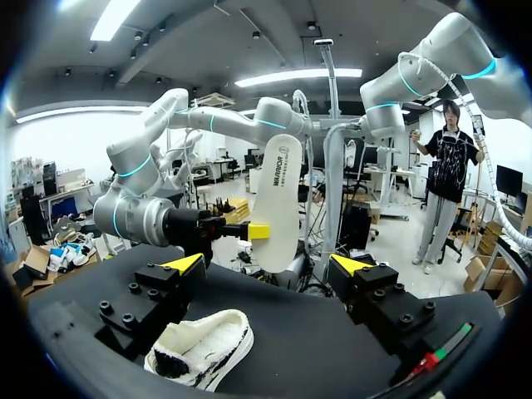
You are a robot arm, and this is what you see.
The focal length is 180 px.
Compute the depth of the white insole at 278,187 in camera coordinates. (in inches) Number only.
11.8
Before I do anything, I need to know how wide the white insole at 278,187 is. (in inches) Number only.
2.9
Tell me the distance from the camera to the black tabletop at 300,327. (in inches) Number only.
9.8
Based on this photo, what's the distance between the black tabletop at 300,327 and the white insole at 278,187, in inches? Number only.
10.4
